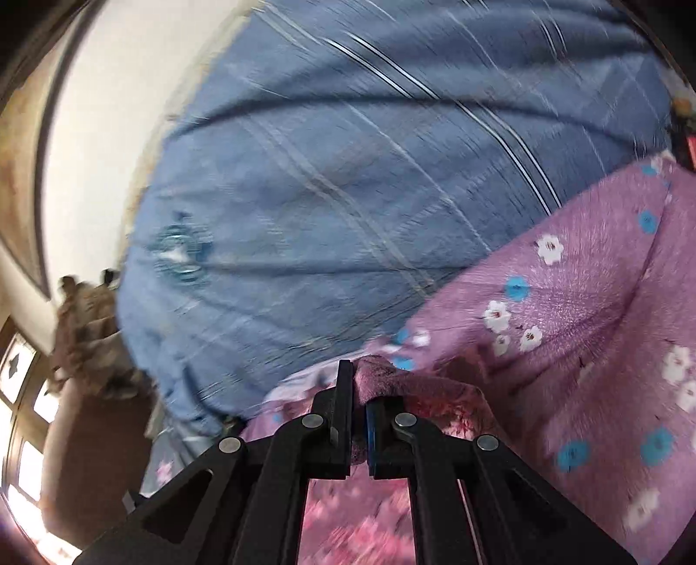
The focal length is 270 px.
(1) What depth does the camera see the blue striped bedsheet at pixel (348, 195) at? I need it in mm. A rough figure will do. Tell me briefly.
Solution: Close to 247 mm.
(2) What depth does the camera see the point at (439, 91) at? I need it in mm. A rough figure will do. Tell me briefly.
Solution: Close to 170 mm.
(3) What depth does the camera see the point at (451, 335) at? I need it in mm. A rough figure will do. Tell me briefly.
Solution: Close to 224 mm.
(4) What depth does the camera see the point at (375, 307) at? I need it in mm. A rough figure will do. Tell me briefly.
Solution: Close to 298 mm.
